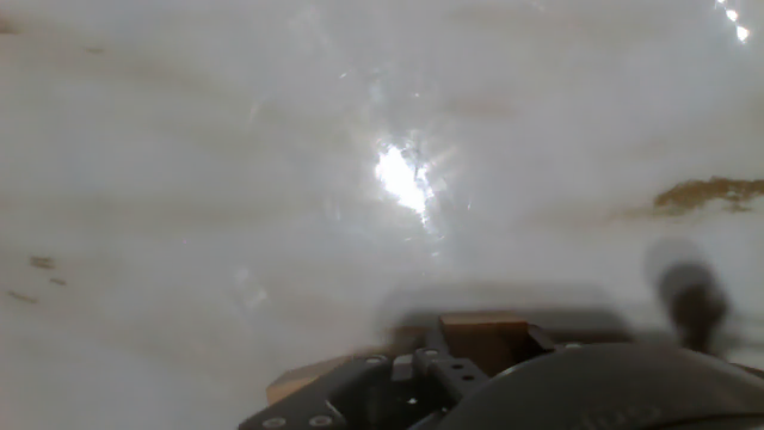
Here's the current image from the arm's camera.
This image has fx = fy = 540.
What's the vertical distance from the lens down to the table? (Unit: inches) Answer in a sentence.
It's 8.9 inches up.

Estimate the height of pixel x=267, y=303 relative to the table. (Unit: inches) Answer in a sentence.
It's 0.0 inches up.

